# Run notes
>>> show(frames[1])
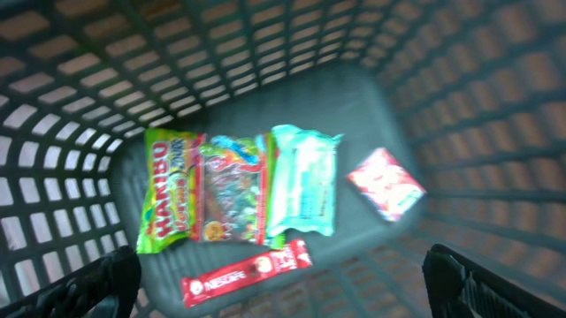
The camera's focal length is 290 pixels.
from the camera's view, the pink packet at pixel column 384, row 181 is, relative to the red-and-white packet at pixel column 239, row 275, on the right.
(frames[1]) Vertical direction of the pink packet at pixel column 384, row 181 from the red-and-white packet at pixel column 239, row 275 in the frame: up
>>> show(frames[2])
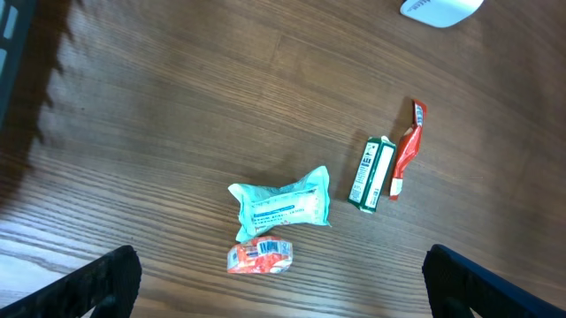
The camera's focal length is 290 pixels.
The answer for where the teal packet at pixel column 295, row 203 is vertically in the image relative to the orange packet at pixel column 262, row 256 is up.
